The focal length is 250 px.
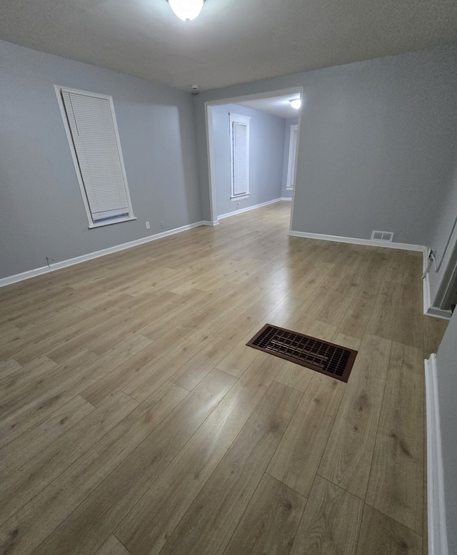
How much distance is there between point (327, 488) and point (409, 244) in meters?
3.80

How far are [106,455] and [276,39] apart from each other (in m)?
3.82

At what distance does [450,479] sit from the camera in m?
0.87

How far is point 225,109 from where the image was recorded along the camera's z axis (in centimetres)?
553

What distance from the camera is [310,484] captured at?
104cm

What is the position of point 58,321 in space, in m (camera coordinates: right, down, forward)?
(-1.56, 0.40, 2.25)

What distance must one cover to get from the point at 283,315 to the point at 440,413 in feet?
4.05

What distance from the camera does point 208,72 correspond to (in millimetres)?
3529

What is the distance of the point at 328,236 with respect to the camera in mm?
4285

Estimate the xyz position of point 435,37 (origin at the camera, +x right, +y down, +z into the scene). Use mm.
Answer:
(2215, -2567, 2629)

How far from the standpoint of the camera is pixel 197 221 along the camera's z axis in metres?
5.55

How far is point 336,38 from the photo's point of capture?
8.57 feet

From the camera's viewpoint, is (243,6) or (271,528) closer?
(271,528)

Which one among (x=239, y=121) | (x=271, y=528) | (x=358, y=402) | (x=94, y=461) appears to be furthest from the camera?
(x=239, y=121)

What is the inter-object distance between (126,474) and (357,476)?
3.33ft

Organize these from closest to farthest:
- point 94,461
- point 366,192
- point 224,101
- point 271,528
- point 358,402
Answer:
point 271,528
point 94,461
point 358,402
point 366,192
point 224,101

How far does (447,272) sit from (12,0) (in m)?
4.04

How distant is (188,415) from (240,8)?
10.3ft

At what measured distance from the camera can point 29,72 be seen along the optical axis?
2.74 metres

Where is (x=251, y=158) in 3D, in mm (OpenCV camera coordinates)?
(645, -3305, 6820)

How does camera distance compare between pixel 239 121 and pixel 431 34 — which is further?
pixel 239 121

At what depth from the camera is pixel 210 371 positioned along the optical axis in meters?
1.64

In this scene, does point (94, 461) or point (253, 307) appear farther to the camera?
point (253, 307)
